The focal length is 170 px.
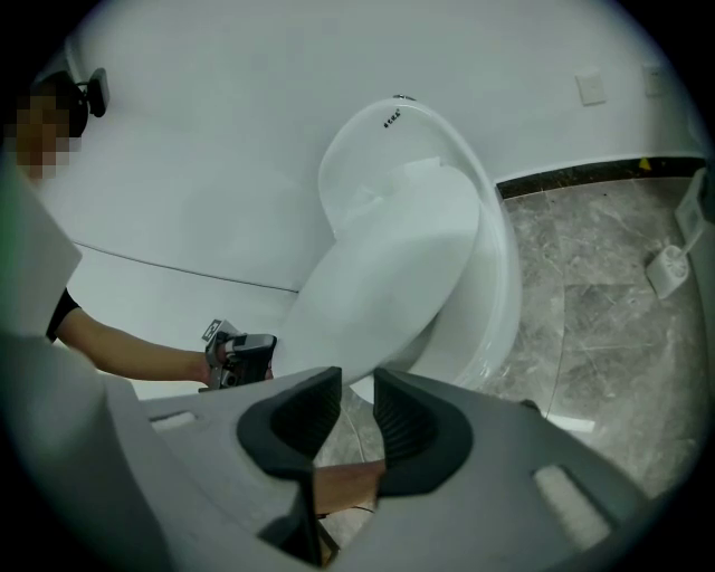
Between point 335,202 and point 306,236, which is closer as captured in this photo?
point 335,202

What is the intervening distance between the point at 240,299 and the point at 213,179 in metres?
0.650

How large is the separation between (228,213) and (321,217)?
21.13 inches

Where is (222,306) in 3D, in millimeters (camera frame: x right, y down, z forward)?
(-672, 102, 705)

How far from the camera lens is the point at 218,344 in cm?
25.6

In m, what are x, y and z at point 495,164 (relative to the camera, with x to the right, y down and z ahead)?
(0.516, -0.459, 0.452)

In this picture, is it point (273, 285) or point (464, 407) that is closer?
point (464, 407)

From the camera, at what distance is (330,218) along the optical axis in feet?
1.668

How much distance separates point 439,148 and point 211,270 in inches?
39.01

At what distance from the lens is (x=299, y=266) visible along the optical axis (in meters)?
0.941

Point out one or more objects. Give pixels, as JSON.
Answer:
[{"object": "white toilet", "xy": [496, 301]}]

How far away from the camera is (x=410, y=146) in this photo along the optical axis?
0.963 ft

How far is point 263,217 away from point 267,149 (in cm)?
36.9

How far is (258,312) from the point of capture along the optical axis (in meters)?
0.806

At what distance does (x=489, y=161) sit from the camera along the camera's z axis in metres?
0.452

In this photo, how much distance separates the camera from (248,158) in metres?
0.680

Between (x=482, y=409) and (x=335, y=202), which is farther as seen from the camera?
(x=335, y=202)

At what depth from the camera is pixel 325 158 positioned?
38.6 cm
